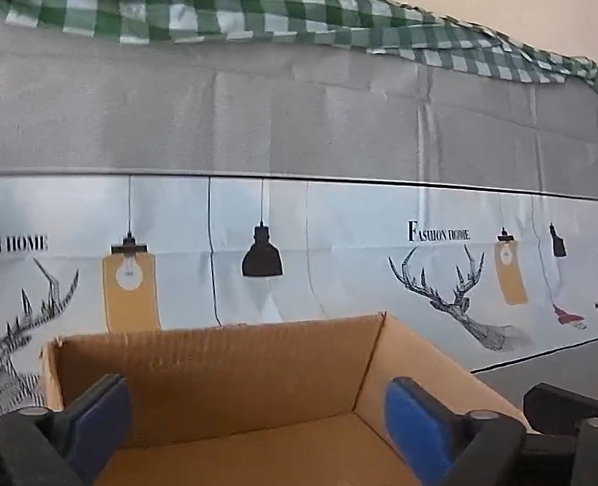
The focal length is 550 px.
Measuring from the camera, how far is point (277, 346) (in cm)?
41.0

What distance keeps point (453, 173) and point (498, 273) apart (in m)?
0.187

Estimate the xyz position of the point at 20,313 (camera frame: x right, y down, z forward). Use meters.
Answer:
(-0.297, 0.075, 0.527)

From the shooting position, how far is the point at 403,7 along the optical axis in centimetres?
76.0

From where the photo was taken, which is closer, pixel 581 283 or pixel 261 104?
pixel 261 104

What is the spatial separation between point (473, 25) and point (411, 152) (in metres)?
0.299

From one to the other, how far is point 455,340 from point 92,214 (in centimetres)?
49.2

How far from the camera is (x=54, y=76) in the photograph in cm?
52.1

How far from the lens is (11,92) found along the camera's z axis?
0.500 meters

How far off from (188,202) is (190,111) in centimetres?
10.6

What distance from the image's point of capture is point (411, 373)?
433 millimetres

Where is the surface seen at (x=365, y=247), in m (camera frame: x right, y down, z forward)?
(0.093, 0.006, 0.759)

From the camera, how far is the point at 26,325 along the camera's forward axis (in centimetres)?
52.4

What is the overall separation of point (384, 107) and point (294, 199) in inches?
7.83

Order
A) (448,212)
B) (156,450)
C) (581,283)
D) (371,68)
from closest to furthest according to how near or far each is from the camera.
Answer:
(156,450), (371,68), (448,212), (581,283)

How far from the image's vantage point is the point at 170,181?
609mm

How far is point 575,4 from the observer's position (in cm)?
115.8

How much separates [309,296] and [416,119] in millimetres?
315

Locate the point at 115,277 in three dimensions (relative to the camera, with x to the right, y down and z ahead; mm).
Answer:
(-205, 38, 583)

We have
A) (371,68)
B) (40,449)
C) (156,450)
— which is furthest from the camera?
(371,68)

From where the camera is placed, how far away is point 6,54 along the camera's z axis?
1.605 feet

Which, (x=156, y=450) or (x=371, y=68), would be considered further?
(x=371, y=68)
